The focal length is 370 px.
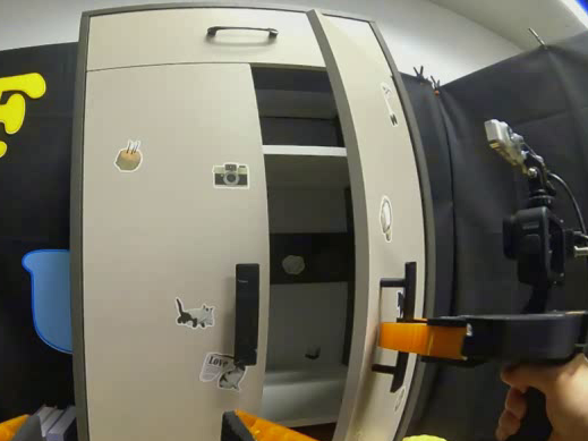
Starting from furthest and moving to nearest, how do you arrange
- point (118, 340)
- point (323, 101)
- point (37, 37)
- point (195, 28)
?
point (37, 37), point (323, 101), point (195, 28), point (118, 340)

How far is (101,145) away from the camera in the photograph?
0.442m

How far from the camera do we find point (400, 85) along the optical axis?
58.0cm

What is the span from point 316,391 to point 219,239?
0.407 m

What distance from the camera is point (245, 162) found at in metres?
0.497

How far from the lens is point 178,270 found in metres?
0.452

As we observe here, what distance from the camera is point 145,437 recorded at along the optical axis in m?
0.422

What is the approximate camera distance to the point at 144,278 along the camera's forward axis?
437mm

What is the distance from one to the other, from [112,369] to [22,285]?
51.9 centimetres

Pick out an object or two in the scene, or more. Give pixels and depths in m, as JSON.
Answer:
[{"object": "shoe cabinet", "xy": [187, 268], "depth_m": 0.455}]

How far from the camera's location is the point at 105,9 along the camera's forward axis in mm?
500

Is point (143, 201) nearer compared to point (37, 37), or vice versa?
point (143, 201)

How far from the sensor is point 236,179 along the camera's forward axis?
49.0 centimetres

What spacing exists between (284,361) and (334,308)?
17.8 centimetres

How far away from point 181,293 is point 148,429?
24.8 centimetres

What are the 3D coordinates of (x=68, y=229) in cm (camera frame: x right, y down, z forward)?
(-55.0, 2.0, 76.6)

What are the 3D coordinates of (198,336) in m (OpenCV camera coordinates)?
(-0.120, 0.176, 0.452)

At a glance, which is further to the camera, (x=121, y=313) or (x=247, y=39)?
(x=247, y=39)
